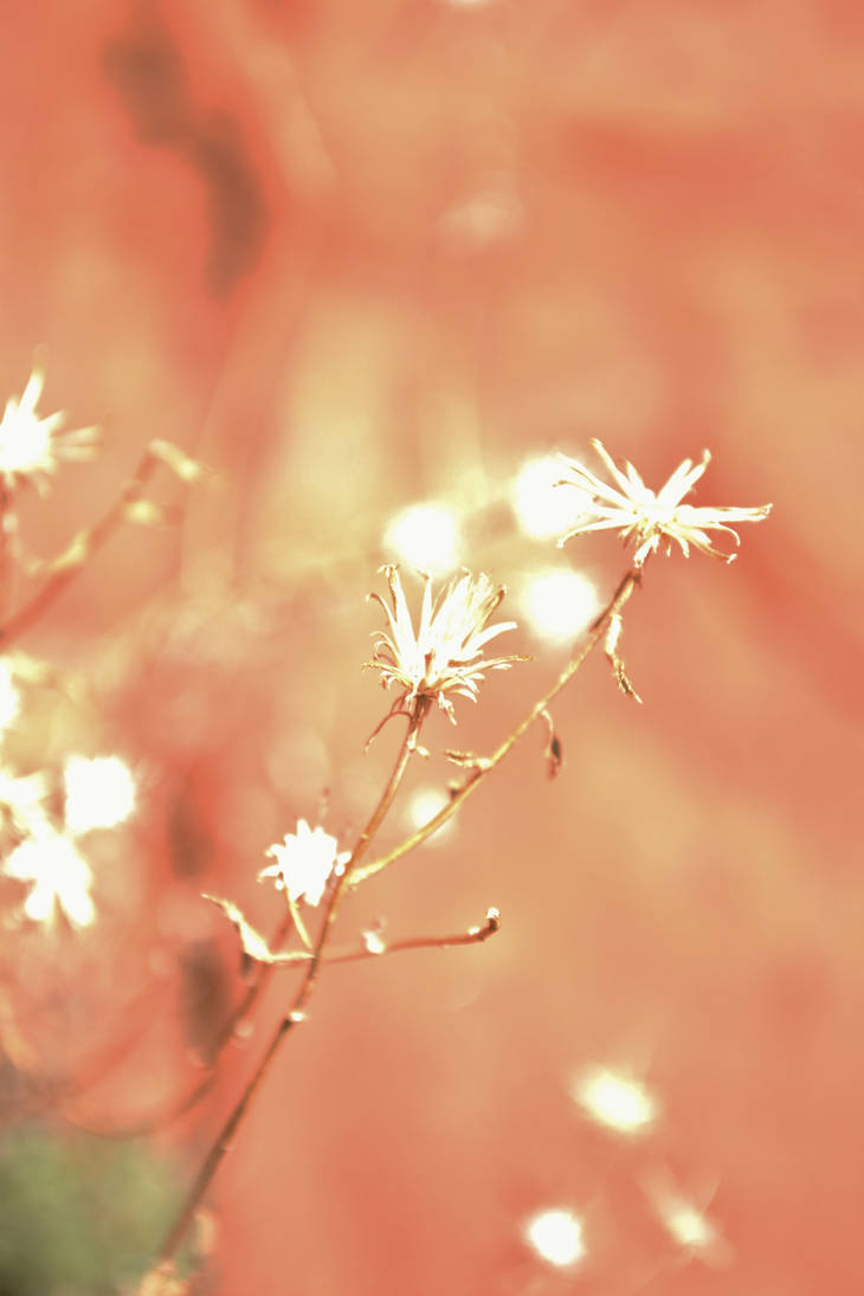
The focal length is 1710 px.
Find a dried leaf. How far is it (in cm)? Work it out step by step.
Position in the image: (255, 937)
Edges: (202, 894), (302, 962)
Size in the image = sqrt((302 - 202)^2 + (962 - 894)^2) = 121 px
Physical size: about 1.2 cm
Depth = focal length * physical size / size in the image = 1710 * 1.2 / 121 = 17.0 cm
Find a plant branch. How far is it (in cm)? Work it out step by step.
Position in the image: (301, 994)
Edges: (156, 1267), (425, 698)
Size in the image = sqrt((425 - 156)^2 + (1267 - 698)^2) = 629 px
Physical size: about 6.5 cm
Depth = focal length * physical size / size in the image = 1710 * 6.5 / 629 = 17.7 cm
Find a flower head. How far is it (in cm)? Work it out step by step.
Position in the image: (652, 508)
Edges: (561, 485), (758, 521)
Size in the image = sqrt((758 - 561)^2 + (521 - 485)^2) = 200 px
Physical size: about 2.0 cm
Depth = focal length * physical size / size in the image = 1710 * 2.0 / 200 = 17.1 cm
